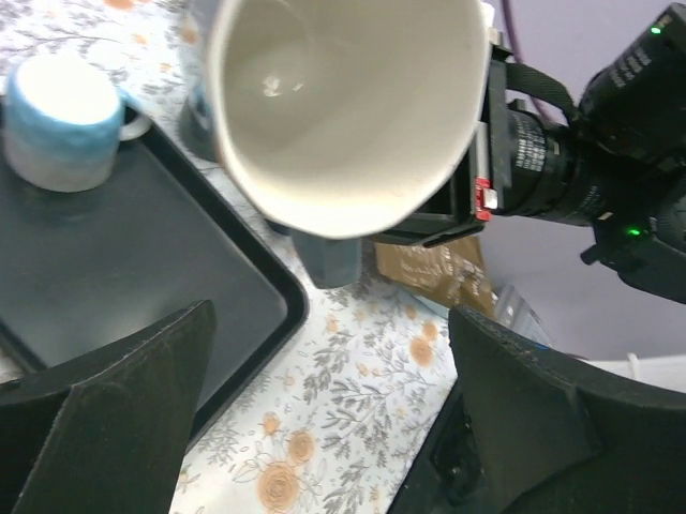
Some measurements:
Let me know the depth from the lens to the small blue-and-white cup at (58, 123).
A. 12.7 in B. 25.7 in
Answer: A
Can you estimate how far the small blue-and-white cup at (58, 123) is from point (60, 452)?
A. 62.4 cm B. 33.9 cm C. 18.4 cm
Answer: B
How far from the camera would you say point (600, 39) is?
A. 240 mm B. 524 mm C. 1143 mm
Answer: B
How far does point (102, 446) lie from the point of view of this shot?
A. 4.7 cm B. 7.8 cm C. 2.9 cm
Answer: B
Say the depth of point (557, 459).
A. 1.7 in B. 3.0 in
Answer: B
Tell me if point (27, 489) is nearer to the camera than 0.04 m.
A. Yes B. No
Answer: B
